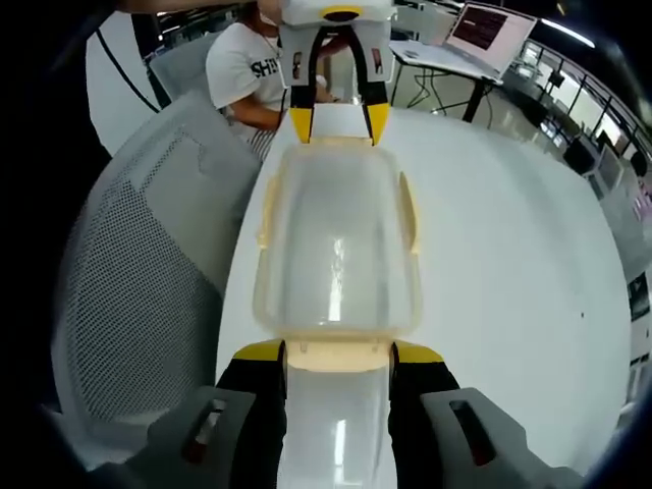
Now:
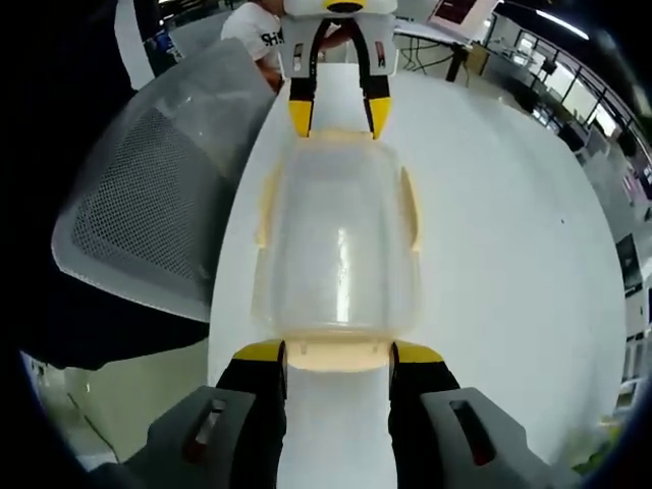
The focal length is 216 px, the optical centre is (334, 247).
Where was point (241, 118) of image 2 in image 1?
[215, 216]
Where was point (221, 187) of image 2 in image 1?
[201, 322]
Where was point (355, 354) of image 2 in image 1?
moved
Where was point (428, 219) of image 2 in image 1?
hidden
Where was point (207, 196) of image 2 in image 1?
[187, 338]
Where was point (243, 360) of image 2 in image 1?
on the gripper
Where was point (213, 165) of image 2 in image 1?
[186, 298]
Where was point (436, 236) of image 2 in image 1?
hidden
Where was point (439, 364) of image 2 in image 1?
on the gripper
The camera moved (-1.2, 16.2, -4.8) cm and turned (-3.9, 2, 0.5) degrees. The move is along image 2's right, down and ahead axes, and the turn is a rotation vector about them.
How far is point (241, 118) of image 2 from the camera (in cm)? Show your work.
Match in image 1: (215, 216)
Lens distortion: too large to triangulate
Estimated depth ≈ 29.5 cm
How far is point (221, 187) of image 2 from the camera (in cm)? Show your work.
Match in image 1: (201, 322)
Lens distortion: too large to triangulate
Estimated depth ≈ 26.6 cm
